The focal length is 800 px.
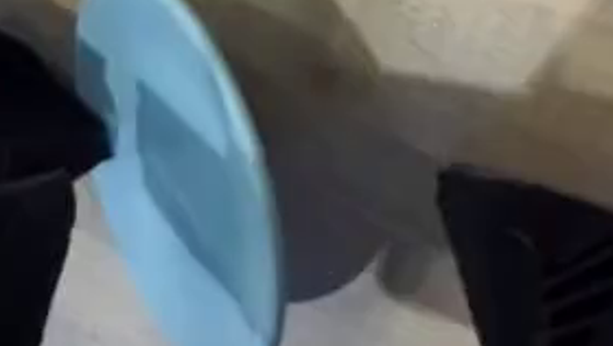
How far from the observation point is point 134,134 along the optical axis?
0.764ft

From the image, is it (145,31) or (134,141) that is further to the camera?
(134,141)

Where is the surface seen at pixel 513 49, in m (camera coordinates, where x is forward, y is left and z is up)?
(0.187, -0.047, 0.029)

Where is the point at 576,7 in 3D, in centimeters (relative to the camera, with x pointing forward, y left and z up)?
(17.7, -5.9, 3.6)

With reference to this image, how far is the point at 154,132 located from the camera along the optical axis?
222mm

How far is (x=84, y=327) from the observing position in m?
0.309

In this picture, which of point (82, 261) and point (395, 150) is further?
point (82, 261)

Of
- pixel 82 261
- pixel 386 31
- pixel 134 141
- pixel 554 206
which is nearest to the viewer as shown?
pixel 554 206

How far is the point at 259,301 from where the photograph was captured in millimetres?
186

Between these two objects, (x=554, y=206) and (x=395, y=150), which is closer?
(x=554, y=206)

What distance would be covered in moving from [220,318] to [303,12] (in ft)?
0.274

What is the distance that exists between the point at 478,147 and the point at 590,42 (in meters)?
0.038

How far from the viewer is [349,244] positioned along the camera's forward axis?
23.4 centimetres

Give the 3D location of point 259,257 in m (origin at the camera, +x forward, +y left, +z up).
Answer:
(0.179, 0.011, -0.019)

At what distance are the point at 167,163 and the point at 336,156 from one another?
0.153 ft

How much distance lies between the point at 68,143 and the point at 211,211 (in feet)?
0.169

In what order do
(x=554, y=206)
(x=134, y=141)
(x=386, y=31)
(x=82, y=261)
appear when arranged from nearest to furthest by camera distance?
(x=554, y=206) < (x=386, y=31) < (x=134, y=141) < (x=82, y=261)

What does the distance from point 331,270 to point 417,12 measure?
0.278ft

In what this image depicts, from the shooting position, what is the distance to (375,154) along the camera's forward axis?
216 millimetres

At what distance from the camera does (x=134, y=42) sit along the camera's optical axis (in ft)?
0.694

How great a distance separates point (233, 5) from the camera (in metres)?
0.215

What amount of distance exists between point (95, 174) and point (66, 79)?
3.2 centimetres

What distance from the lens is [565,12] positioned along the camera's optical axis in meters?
0.179
